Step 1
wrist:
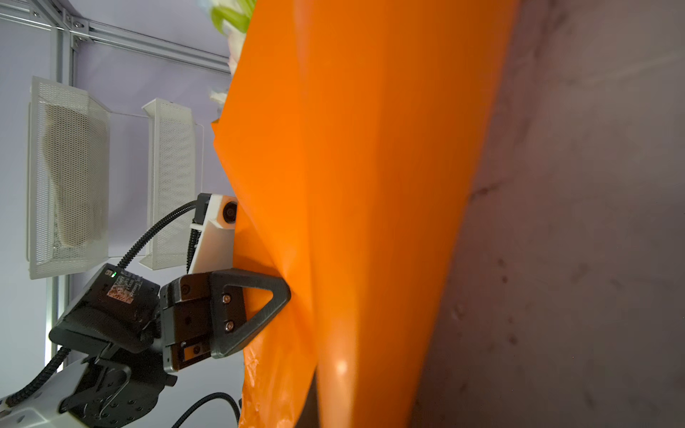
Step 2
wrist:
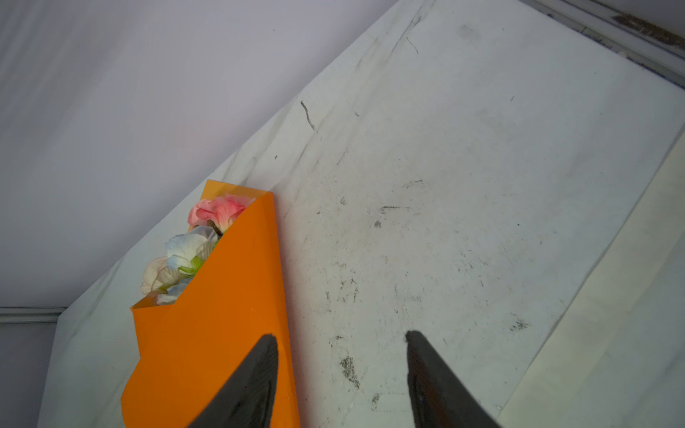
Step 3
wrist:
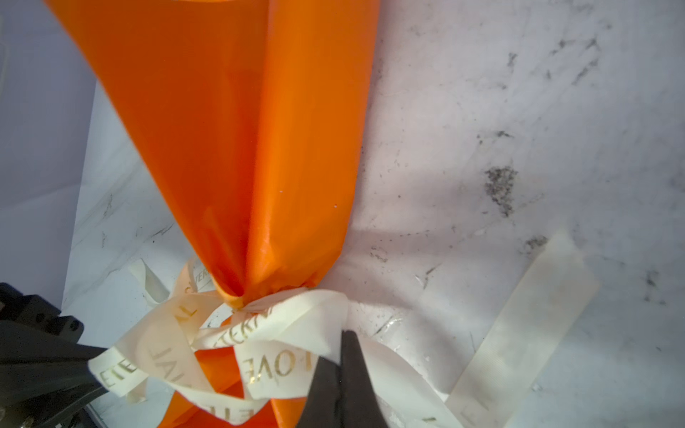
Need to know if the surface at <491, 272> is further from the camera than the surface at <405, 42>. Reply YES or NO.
NO.

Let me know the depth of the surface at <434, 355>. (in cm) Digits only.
14.6

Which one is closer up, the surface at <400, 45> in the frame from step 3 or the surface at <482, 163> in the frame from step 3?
surface at <482, 163> in the frame from step 3

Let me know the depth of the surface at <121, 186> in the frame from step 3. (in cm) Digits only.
40.7

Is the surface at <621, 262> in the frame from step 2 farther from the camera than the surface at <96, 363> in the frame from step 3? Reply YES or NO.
YES.

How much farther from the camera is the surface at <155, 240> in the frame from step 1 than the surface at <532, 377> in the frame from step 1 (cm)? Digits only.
42.1

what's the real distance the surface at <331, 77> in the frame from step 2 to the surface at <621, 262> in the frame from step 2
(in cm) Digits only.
37.8

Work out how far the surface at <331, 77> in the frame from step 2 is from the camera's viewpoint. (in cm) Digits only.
38.2

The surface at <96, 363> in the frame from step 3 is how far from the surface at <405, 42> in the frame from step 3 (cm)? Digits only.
27.8

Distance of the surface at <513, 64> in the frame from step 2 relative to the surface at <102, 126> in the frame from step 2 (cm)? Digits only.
55.2

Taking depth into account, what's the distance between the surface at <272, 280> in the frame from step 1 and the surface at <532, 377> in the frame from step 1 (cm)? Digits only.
16.2

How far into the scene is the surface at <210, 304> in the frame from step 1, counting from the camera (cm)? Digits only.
21.5

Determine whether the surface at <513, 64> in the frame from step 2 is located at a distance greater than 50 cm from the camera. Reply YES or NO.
NO.

